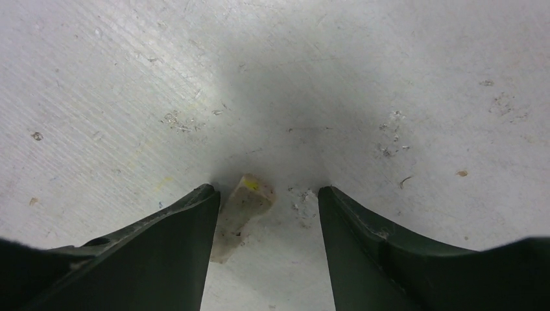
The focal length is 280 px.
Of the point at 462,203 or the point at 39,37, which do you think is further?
the point at 462,203

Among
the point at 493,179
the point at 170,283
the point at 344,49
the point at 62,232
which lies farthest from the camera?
the point at 62,232

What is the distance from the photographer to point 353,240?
8.8cm

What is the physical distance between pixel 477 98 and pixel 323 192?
0.082 meters

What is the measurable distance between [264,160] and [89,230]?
11.7 cm

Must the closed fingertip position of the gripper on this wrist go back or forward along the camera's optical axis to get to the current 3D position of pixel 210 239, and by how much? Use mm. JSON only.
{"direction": "back", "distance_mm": 19}

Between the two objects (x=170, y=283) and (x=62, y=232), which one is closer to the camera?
(x=170, y=283)

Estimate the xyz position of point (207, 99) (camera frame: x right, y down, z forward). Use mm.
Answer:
(-31, -26, 134)

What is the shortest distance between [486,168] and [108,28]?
0.192m

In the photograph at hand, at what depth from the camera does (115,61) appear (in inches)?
5.05

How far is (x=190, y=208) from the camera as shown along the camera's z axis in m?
0.101

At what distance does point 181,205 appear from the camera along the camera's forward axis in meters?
0.107

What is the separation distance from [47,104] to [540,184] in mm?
253

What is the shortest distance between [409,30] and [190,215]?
115 mm

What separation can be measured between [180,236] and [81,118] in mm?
96

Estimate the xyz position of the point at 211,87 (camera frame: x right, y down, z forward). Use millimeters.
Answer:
(-29, -32, 131)

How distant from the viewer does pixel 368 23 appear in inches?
4.63

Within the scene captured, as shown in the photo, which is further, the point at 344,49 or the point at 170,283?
the point at 344,49

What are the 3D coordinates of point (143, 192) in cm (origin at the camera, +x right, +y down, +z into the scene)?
(-7.2, 2.1, 15.6)

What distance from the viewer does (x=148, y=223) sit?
87 mm

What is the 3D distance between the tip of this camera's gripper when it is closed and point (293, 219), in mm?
25

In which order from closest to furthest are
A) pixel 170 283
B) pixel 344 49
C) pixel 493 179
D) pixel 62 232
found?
pixel 170 283, pixel 344 49, pixel 493 179, pixel 62 232

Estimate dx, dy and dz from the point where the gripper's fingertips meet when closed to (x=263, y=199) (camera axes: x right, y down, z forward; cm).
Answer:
(-0.2, 0.4, -0.4)

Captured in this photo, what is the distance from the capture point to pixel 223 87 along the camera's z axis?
5.16 inches

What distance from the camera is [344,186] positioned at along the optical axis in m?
0.149

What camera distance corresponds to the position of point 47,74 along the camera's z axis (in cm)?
13.2

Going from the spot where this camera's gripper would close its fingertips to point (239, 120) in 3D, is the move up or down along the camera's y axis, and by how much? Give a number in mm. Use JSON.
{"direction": "up", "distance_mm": 35}
